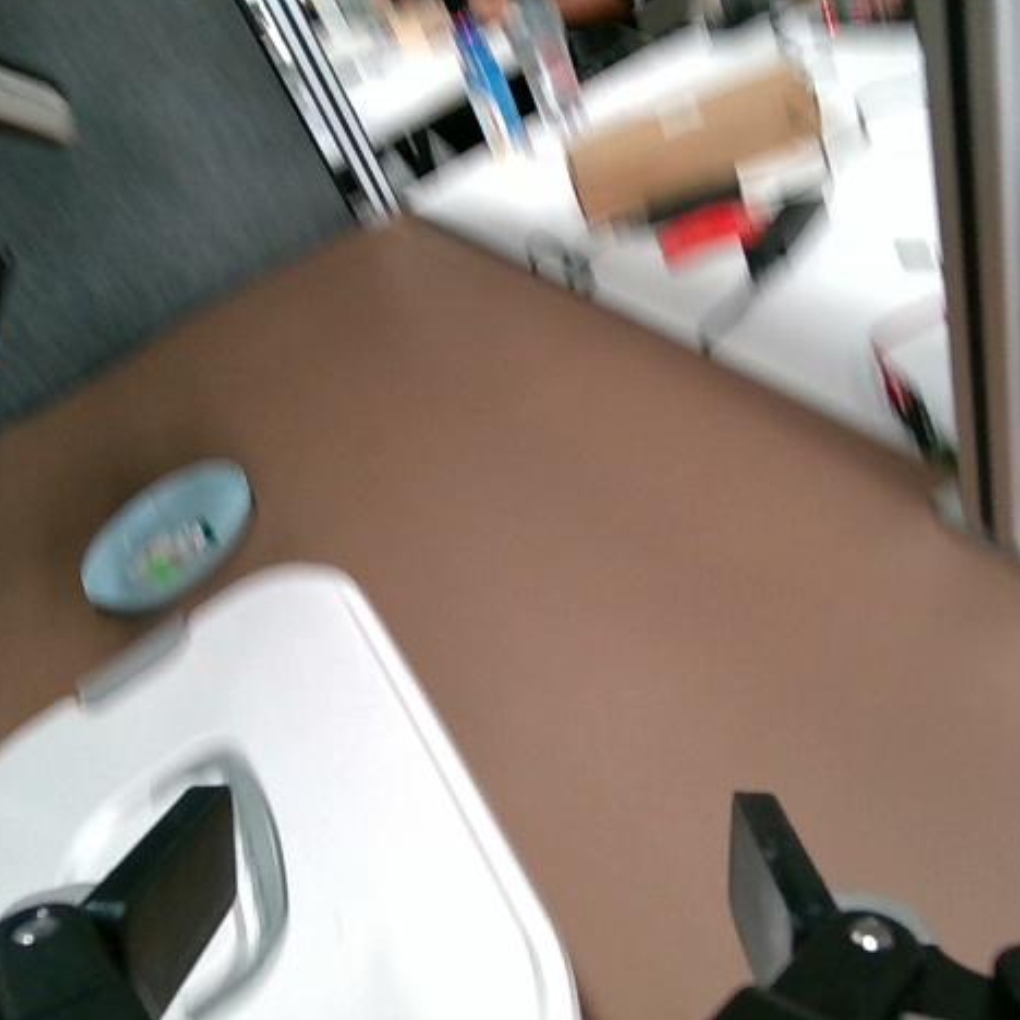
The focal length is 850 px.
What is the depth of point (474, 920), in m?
0.273
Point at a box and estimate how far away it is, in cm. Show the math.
Position in the image: (685, 149)
Edge pixels: (575, 183), (816, 103)
Span in pixels = √((816 - 575)² + (183 - 103)²) = 254 px
Physical span ≈ 29.3 cm
Distance from the camera = focal length · physical span / span in pixels = 850 · 29.3 / 254 = 98.1 cm
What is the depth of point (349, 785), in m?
0.331
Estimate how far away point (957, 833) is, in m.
0.383
